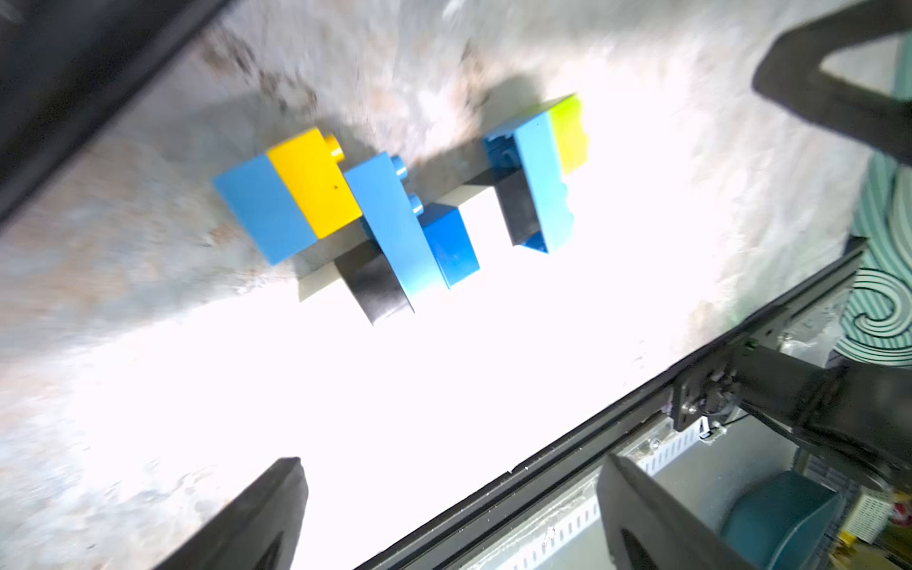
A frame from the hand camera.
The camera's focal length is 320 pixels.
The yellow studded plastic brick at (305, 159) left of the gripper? Yes.
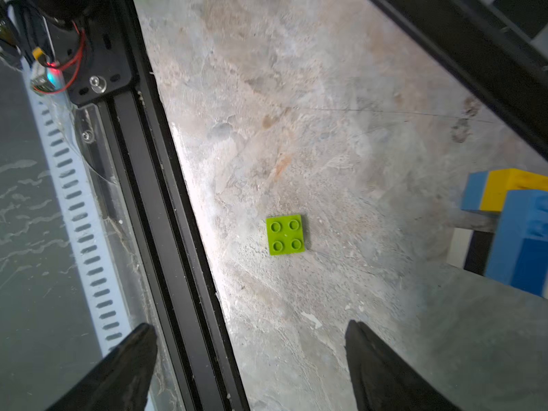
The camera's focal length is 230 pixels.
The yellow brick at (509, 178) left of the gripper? No.
